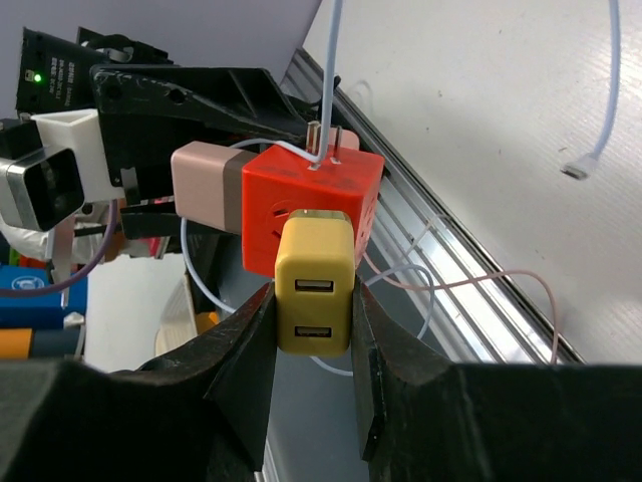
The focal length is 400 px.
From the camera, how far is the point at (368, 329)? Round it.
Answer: 9 centimeters
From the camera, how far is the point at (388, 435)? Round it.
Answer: 3 centimeters
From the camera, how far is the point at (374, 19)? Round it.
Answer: 57 centimeters
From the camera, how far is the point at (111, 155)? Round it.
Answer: 24 centimeters
